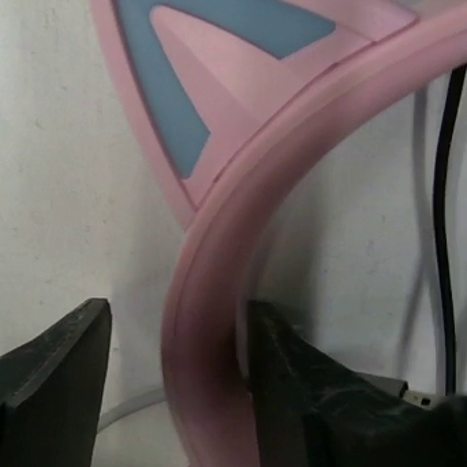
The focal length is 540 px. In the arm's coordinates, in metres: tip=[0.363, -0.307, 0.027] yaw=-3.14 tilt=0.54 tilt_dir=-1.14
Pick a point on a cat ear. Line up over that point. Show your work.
Cat ear: pixel (213, 30)
Where the gripper would land: (183, 302)
Offset right in the picture ≈ 0.016 m
Offset up in the picture ≈ 0.073 m
Picture right, in the arm's axes = (cos(yaw), sin(yaw)) = (cos(-3.14), sin(-3.14)) = (-1.000, -0.002)
Picture up, in the arm's axes = (-sin(yaw), cos(yaw)) = (0.002, -1.000)
Move = offset right × picture right + offset up × picture up = 0.016 × (-1.000, -0.002) + 0.073 × (0.002, -1.000) = (-0.016, -0.073) m
Goal = tip + move = (0.363, -0.307) + (-0.016, -0.073) = (0.347, -0.380) m
Distance to move = √((-0.016)² + (-0.073)²) = 0.075 m
Lined up already (within 0.02 m)? 0.075 ≥ 0.02, so no
